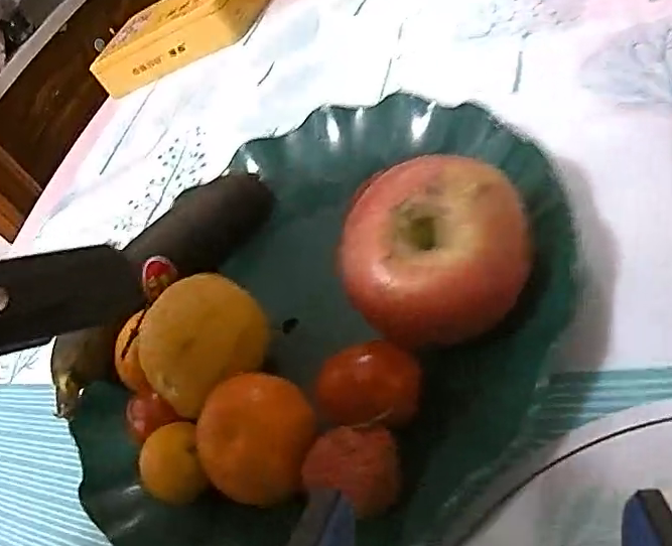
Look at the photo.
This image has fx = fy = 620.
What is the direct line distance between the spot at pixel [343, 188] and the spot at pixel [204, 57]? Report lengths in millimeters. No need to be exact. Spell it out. three hundred twenty-eight millimetres
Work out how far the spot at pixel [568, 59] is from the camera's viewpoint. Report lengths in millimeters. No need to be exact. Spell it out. two hundred ninety-nine millimetres
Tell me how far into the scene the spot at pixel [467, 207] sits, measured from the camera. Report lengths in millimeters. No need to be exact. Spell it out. one hundred eighty-five millimetres
